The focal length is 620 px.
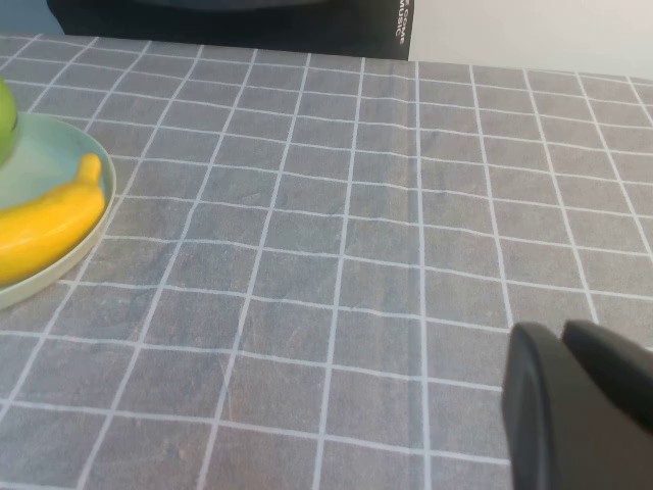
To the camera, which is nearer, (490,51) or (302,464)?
(302,464)

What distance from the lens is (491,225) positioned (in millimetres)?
413

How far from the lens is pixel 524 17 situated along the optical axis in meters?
0.667

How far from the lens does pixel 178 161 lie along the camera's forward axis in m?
0.437

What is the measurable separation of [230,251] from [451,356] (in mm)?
144

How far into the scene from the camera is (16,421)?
0.931 feet

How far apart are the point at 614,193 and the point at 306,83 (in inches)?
10.30

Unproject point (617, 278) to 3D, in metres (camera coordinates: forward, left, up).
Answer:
(0.385, -0.181, -0.012)

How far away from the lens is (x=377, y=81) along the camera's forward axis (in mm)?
548

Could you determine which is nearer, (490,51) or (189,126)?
(189,126)

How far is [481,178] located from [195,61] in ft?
0.892

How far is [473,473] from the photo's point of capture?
0.928 feet

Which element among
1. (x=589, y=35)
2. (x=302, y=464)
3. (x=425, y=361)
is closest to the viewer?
(x=302, y=464)

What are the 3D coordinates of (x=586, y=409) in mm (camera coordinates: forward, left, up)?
(82, -34, -20)

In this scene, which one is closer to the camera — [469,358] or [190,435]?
[190,435]

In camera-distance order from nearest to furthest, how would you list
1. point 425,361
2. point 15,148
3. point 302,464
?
point 302,464, point 425,361, point 15,148

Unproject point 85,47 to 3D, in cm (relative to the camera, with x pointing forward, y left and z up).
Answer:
(55.0, 21.1, 18.6)

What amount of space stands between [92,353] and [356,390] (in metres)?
0.134

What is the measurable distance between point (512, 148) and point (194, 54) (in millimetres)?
289

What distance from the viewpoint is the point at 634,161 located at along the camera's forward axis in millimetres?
483

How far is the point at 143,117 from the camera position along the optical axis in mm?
474

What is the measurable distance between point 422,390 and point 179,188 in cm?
21.2

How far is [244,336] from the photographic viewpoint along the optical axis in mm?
329
